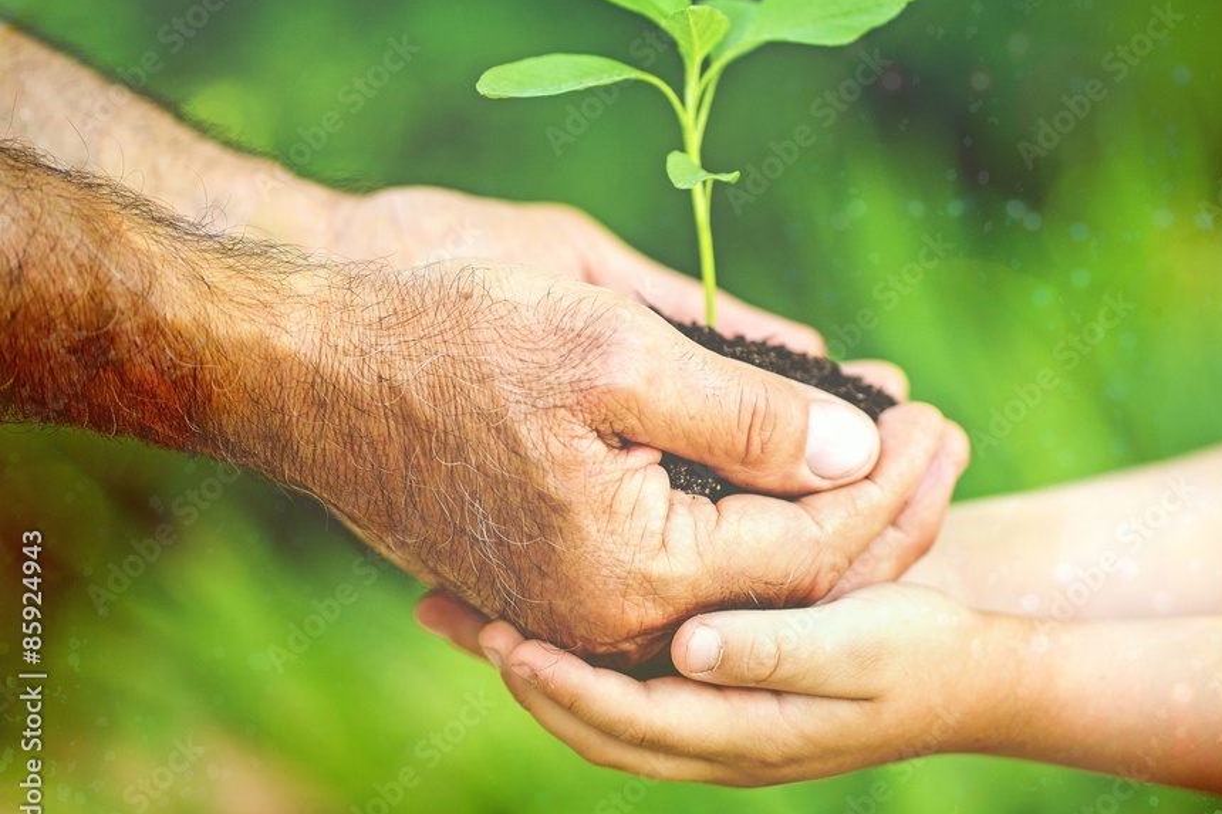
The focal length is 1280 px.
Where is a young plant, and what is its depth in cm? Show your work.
Location: (692, 37)
Opposite edges: (488, 71), (888, 20)
Apparent size = √((888 - 488)² + (71 - 20)²) = 403 px
Real size ≈ 8.6 cm
Distance = focal length · real size / apparent size = 1280 · 8.6 / 403 = 27.3 cm
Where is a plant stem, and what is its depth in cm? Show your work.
Location: (699, 191)
Opposite edges: (691, 57), (711, 327)
Apparent size = √((711 - 691)² + (327 - 57)²) = 271 px
Real size ≈ 5.8 cm
Distance = focal length · real size / apparent size = 1280 · 5.8 / 271 = 27.4 cm
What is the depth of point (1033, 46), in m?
0.309
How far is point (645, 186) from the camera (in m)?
0.315
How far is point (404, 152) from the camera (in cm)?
30.4
